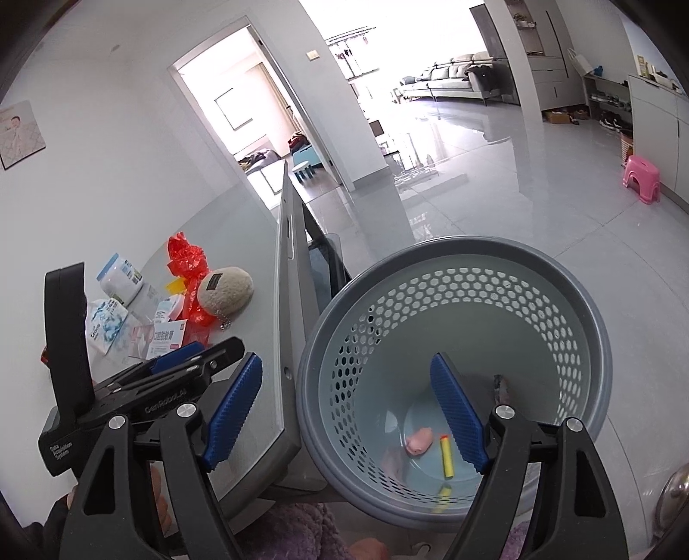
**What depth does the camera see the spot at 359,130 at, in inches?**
77

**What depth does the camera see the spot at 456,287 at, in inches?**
11

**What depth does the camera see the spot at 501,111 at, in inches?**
98

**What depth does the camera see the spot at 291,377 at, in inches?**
9

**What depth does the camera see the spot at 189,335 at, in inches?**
10

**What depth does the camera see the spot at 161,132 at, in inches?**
55

